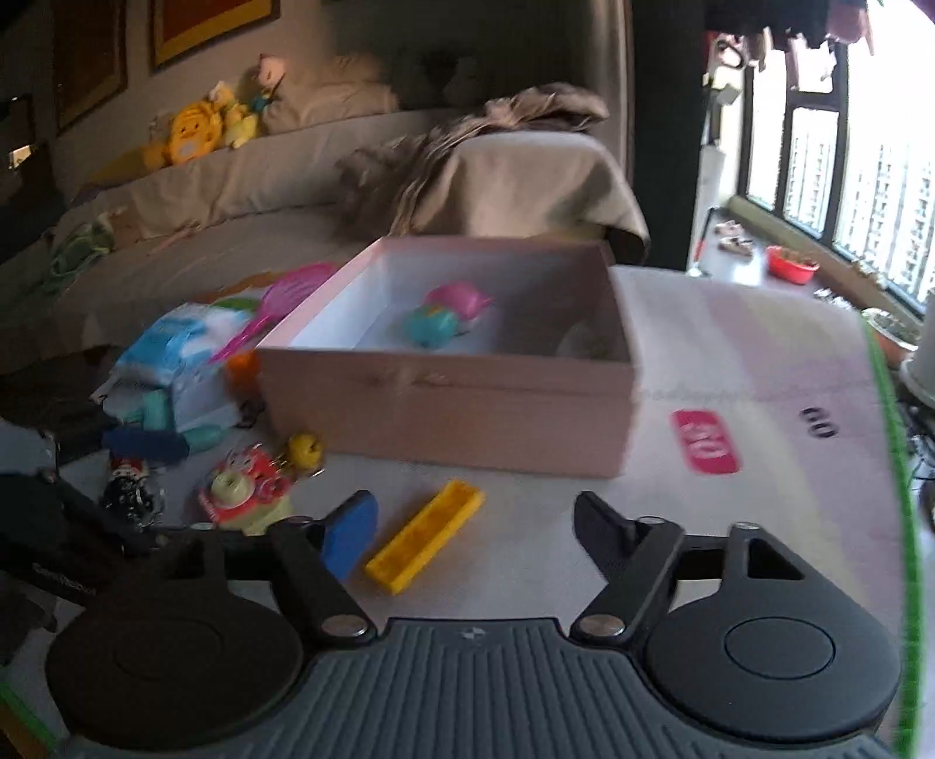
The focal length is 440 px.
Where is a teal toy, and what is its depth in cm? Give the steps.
Location: (430, 325)
Endpoints: (414, 342), (448, 309)
Size in the image = sqrt((448 - 414)**2 + (342 - 309)**2) = 47 px
Physical size ~ 3.6 cm
Depth = focal length * physical size / size in the image = 440 * 3.6 / 47 = 33.7 cm
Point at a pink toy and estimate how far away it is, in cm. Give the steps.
Location: (459, 296)
Endpoints: (436, 288), (482, 309)
Size in the image = sqrt((482 - 436)**2 + (309 - 288)**2) = 51 px
Physical size ~ 4.0 cm
Depth = focal length * physical size / size in the image = 440 * 4.0 / 51 = 34.5 cm
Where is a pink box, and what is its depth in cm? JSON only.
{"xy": [495, 399], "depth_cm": 19.7}
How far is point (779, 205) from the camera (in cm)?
245.4
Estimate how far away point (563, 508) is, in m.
0.206
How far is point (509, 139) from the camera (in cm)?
61.9
